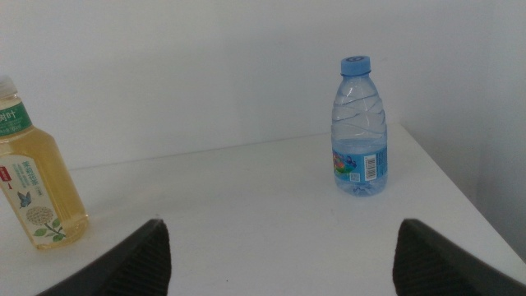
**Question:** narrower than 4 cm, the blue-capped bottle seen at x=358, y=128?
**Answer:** Nope.

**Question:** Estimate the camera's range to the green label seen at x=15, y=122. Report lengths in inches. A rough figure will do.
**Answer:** 16 in.

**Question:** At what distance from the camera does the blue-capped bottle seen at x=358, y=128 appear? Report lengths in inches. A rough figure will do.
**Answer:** 16 in.

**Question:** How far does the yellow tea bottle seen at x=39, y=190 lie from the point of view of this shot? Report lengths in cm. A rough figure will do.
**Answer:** 43 cm.

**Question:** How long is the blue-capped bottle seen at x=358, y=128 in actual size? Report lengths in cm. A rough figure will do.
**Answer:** 16 cm.

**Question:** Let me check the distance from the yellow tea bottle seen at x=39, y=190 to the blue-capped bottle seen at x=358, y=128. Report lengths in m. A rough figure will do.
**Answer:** 0.37 m.

